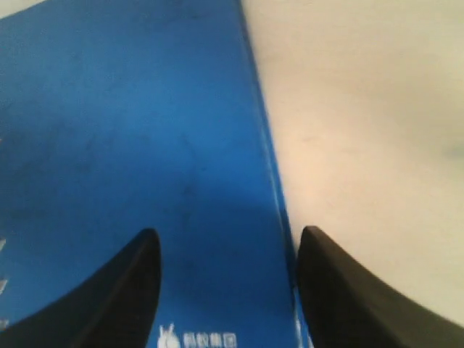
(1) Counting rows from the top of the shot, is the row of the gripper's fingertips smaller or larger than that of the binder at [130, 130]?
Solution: The row number is larger for the gripper's fingertips.
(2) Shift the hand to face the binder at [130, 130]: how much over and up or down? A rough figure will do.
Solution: About 4 centimetres to the left and 3 centimetres up.
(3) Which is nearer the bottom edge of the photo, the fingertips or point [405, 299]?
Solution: Point [405, 299] is nearer the bottom of the photo than the fingertips.
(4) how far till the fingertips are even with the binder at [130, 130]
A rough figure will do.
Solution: I'd say 5 centimetres.
